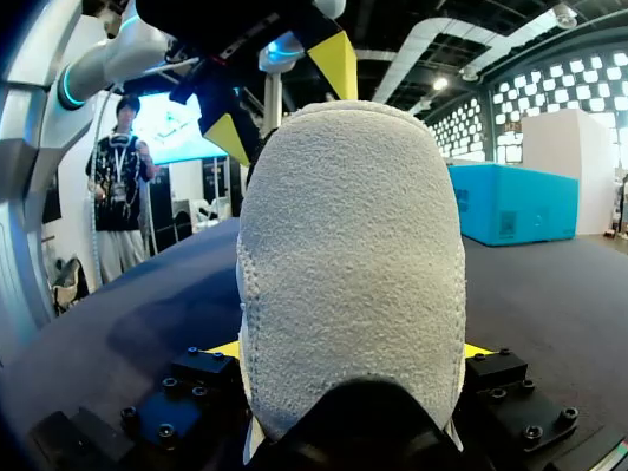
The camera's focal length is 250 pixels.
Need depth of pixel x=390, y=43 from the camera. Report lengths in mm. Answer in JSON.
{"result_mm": 4042}

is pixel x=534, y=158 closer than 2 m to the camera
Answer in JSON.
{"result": false}

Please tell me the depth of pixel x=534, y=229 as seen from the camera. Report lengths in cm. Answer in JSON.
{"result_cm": 32.8}

